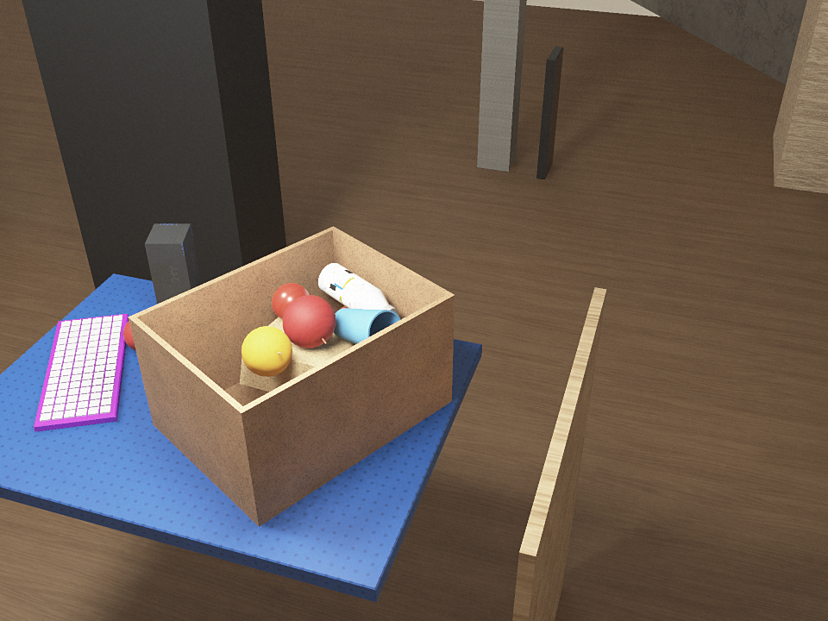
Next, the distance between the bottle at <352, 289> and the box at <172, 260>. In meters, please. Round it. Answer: 0.3 m
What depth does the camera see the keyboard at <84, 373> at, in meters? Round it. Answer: 1.5 m
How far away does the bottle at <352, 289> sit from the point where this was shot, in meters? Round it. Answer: 1.5 m
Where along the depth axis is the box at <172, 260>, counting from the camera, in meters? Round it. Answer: 1.6 m
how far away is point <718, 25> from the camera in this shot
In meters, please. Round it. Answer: 4.8 m
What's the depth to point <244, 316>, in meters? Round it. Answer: 1.5 m
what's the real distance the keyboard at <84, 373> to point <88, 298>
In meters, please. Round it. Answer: 0.3 m
